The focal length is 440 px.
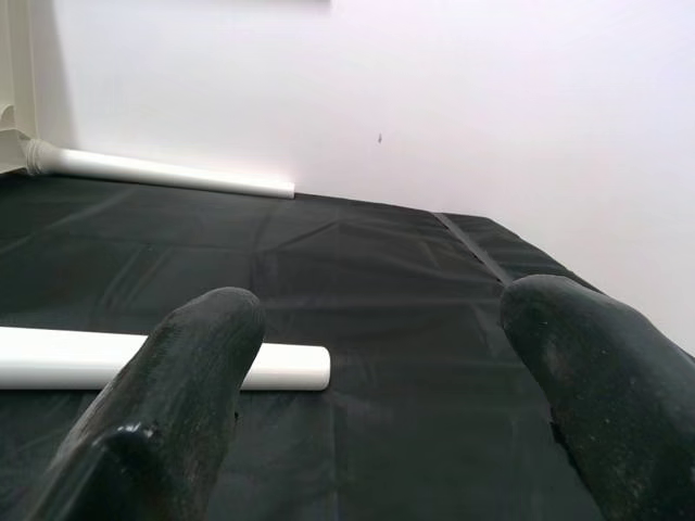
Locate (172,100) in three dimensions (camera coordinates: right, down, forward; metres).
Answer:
(-0.264, -0.234, 0.663)

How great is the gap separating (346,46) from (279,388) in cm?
57.2

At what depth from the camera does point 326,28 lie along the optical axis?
2.125 feet

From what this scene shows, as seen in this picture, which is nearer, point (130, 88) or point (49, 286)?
point (49, 286)

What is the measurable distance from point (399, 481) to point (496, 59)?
667 millimetres

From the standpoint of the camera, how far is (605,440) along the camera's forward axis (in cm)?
6.7

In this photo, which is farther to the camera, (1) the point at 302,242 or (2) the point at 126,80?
(2) the point at 126,80

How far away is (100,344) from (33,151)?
556 mm

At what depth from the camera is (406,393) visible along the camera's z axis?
0.848 feet

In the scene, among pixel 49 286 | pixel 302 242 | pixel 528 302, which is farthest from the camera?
pixel 302 242

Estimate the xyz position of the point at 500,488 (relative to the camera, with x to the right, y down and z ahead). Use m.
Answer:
(0.072, 0.109, 0.203)

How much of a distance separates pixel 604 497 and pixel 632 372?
2.1 cm

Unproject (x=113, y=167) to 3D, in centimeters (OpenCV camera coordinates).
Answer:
(-34.6, -13.0, 64.9)

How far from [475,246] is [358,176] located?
0.245 meters

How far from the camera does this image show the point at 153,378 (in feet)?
0.200

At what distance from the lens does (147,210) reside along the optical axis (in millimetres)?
508

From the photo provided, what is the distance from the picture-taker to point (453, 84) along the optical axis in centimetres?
69.1

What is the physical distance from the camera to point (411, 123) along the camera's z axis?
0.708 meters

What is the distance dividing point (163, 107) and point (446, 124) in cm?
44.5

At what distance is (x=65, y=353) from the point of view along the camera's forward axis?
0.219m

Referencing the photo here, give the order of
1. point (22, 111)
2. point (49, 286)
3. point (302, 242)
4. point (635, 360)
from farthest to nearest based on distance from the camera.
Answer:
point (22, 111) → point (302, 242) → point (49, 286) → point (635, 360)

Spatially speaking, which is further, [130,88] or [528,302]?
[130,88]

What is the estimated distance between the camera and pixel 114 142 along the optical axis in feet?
2.204
